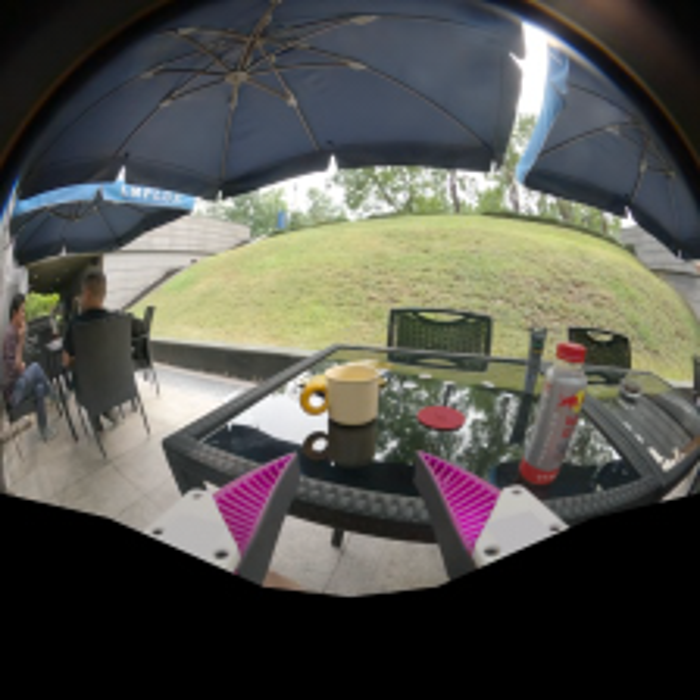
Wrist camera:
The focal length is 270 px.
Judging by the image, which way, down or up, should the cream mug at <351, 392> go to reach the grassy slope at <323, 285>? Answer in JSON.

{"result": "up"}

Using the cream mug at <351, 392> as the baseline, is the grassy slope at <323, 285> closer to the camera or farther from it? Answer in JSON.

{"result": "farther"}

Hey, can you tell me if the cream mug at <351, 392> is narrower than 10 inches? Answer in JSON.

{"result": true}

